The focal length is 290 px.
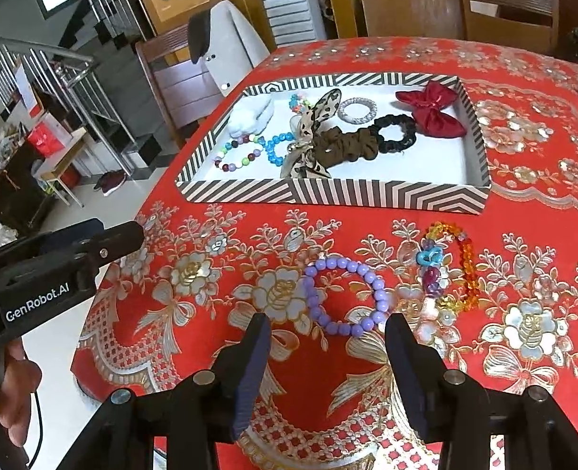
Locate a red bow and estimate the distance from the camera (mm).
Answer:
(431, 105), 305 mm

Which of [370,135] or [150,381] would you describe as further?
[370,135]

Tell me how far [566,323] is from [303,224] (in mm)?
254

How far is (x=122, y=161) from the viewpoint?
6.593ft

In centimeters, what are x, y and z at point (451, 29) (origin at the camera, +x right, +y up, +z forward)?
(53.4, 73.2, 71.7)

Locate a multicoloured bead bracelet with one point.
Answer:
[431,258]

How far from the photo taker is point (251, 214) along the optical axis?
30.5 cm

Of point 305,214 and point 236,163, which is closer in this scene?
point 305,214

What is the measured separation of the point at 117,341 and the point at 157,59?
1.039 m

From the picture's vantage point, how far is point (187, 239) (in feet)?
1.026

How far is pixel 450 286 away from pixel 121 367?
1.031 ft

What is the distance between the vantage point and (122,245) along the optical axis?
15.5cm

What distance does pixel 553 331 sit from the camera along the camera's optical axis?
14.6 centimetres

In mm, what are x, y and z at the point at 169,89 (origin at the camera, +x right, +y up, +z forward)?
(-466, 550, 948)

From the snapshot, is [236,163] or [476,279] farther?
[236,163]

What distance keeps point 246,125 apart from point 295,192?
0.519ft

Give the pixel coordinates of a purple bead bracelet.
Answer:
(312, 289)

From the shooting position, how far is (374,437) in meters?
0.154

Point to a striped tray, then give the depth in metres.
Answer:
(367, 194), 0.249 metres

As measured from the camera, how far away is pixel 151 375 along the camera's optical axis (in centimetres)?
22.7

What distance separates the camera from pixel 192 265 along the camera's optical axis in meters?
0.288
